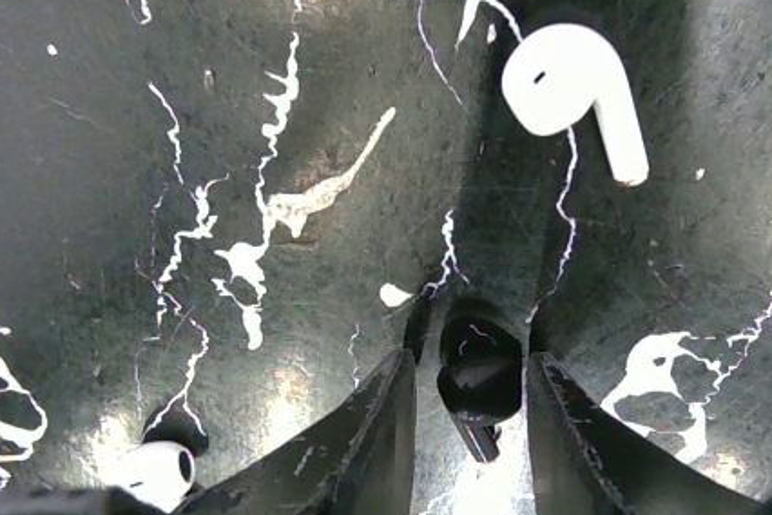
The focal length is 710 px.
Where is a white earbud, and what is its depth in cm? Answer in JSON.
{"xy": [569, 93], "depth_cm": 10.9}
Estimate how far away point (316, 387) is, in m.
0.160
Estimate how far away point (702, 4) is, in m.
0.112
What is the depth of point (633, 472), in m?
0.083
